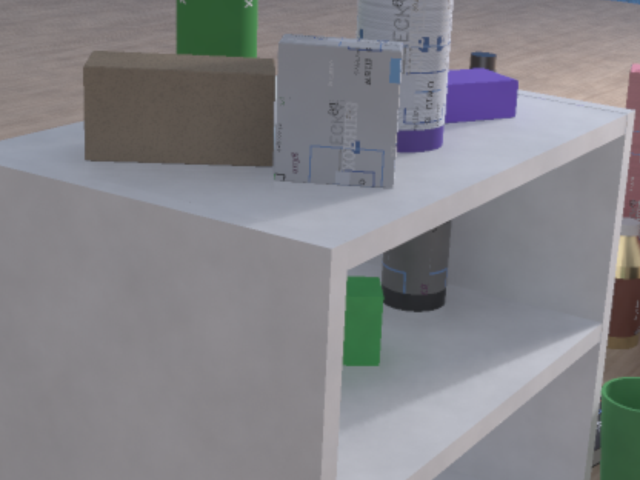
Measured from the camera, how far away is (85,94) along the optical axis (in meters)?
0.774

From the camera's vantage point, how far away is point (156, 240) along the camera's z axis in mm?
717

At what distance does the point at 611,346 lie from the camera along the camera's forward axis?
4.829ft

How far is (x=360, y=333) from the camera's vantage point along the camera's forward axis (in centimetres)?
93.5

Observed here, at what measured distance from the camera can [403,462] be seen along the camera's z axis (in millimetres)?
807

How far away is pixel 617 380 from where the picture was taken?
1.116 metres

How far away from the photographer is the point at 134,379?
29.63 inches

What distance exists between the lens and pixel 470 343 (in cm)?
98.9

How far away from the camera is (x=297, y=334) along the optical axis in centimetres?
67.9
